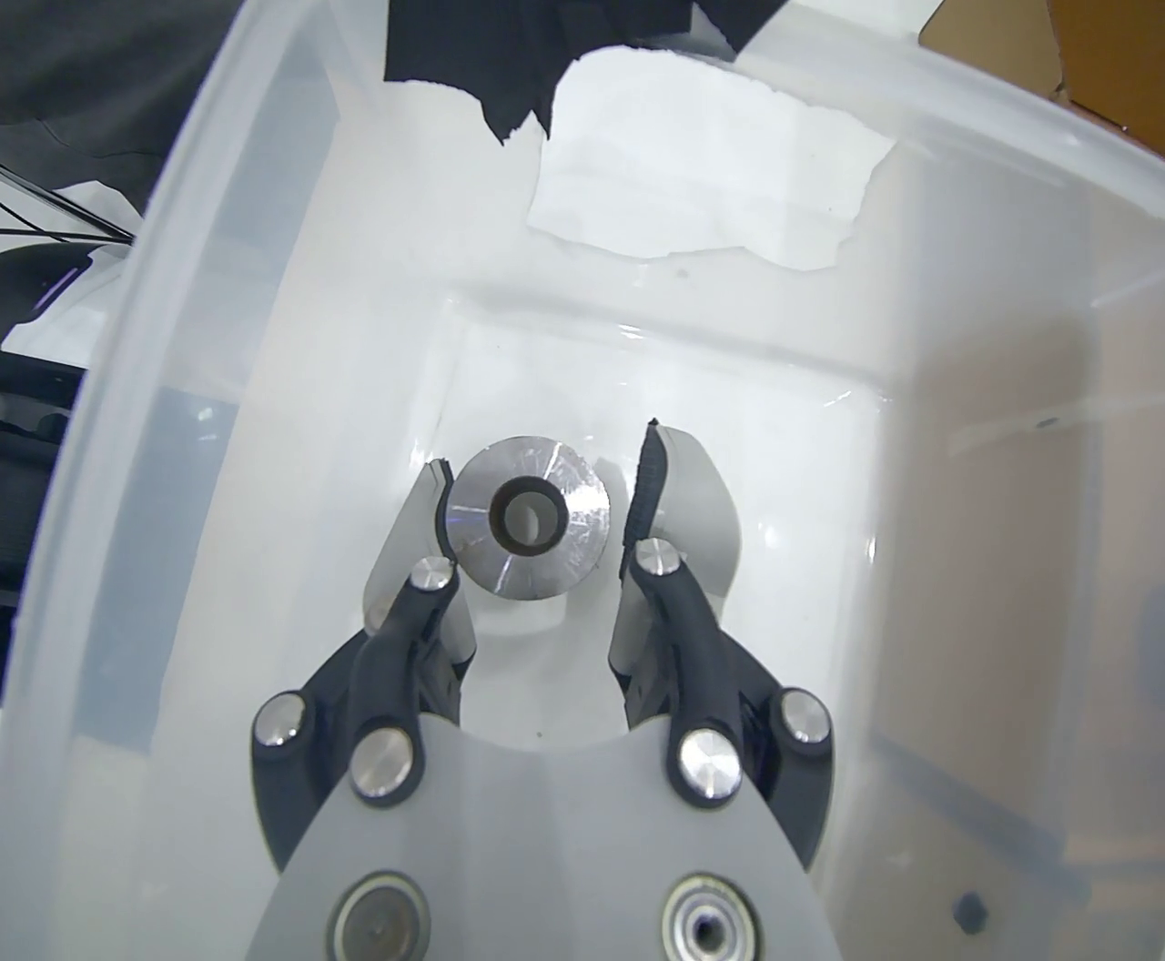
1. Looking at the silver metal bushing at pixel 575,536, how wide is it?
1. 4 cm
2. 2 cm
1
